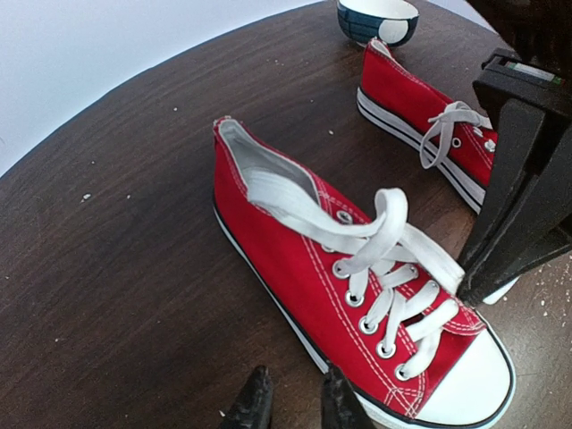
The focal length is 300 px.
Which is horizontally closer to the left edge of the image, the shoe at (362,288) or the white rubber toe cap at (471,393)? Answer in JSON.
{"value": "the shoe"}

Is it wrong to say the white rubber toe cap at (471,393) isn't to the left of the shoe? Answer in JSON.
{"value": "no"}

